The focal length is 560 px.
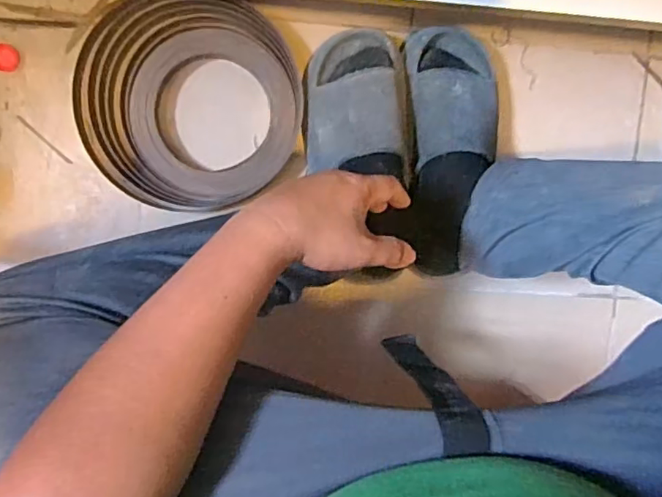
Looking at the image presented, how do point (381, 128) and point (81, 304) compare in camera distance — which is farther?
point (381, 128)

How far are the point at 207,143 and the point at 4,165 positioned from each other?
0.234 metres

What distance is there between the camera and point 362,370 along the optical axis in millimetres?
710

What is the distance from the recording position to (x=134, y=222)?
651 millimetres

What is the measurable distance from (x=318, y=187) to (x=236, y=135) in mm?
266

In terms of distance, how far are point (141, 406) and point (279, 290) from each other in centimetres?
22.4

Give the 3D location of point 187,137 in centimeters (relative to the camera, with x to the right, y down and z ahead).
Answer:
(-16.5, -12.7, 63.2)

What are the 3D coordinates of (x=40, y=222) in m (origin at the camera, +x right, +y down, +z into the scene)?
(-0.343, -0.030, 0.642)

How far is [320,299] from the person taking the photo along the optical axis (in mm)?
697

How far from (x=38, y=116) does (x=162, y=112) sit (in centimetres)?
14.4

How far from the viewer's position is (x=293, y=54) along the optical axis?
0.638m

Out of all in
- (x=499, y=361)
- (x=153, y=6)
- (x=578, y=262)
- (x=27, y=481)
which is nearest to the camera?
(x=27, y=481)

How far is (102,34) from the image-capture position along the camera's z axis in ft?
1.963

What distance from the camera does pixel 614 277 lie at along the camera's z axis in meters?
0.534

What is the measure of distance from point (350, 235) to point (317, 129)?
0.244 m

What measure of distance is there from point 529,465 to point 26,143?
0.594 m

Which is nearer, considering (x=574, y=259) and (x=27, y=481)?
(x=27, y=481)

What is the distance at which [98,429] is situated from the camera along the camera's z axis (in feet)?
1.048

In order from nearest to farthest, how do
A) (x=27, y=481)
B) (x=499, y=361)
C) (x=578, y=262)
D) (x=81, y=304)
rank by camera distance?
(x=27, y=481) → (x=81, y=304) → (x=578, y=262) → (x=499, y=361)

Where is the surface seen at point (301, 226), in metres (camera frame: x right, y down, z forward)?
(-0.022, -0.015, 0.388)

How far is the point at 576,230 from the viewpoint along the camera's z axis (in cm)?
53.5

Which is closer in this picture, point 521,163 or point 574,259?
point 574,259

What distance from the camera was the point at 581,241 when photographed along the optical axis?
533 mm
